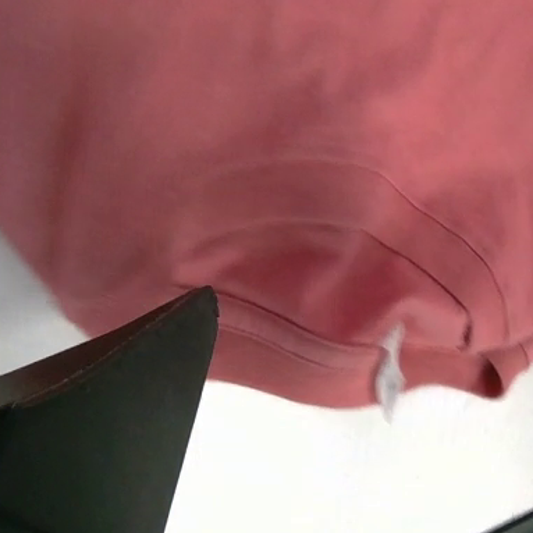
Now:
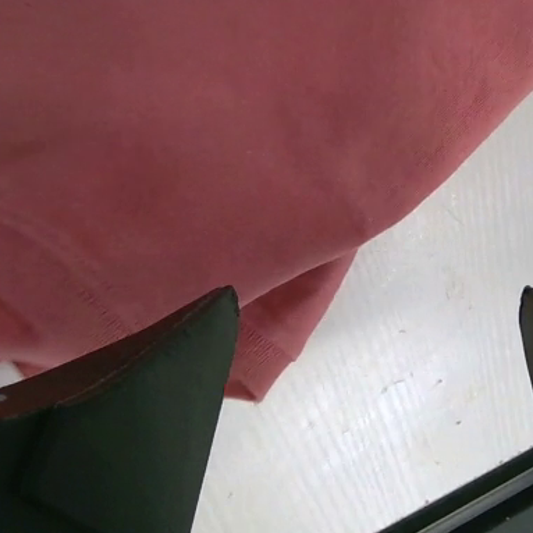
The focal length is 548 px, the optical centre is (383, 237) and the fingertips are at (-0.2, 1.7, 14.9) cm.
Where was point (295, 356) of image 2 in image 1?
[530, 362]
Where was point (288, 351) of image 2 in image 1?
[530, 357]
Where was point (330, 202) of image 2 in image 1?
out of view
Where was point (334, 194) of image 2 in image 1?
out of view
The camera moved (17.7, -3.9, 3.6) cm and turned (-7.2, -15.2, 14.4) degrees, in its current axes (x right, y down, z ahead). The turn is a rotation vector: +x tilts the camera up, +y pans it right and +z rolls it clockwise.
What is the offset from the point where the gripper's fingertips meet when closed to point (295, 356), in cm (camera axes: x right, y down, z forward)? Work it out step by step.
Match in image 1: (530, 362)
Lens distortion: small
Corrected for the turn = (530, 362) rotated by (7.2, 15.2, -14.4) degrees = (718, 238)
Parallax in x = 718 - 295 = 423 px
Pixels from centre = 718 - 383 = 335 px
Depth = (focal length × move right - pixels from centre × move ahead) / parallax = (548 × 17.7 - 335 × 3.6) / 423 = (9699.6 - 1206) / 423 = 8493.6 / 423 = 20.1 cm
Right of the camera = (x - centre x) × depth / focal length = (295 - 383) × 20.1 / 548 = -3.2 cm
Down from the camera = (y - centre y) × depth / focal length = (356 - 237) × 20.1 / 548 = 4.4 cm
Offset = (right, down, depth) - fingertips = (-3.2, 4.4, 20.1) - (-0.2, 1.7, 14.9) = (-3.0, 2.7, 5.2) cm
Would closing now pinch that exact spot? no
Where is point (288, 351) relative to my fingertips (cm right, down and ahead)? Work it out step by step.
Match in image 1: (530, 357)
Lens distortion: small
Corrected for the turn = (530, 357) rotated by (7.2, 15.2, -14.4) degrees = (717, 233)
Parallax in x = 717 - 288 = 429 px
Pixels from centre = 717 - 383 = 334 px
Depth = (focal length × move right - pixels from centre × move ahead) / parallax = (548 × 17.7 - 334 × 3.6) / 429 = (9699.6 - 1202.4) / 429 = 8497.2 / 429 = 19.8 cm
Right of the camera = (x - centre x) × depth / focal length = (288 - 383) × 19.8 / 548 = -3.4 cm
Down from the camera = (y - centre y) × depth / focal length = (351 - 237) × 19.8 / 548 = 4.1 cm
Offset = (right, down, depth) - fingertips = (-3.4, 4.1, 19.8) - (-0.2, 1.7, 14.9) = (-3.2, 2.4, 4.9) cm
Would closing now pinch that exact spot? no
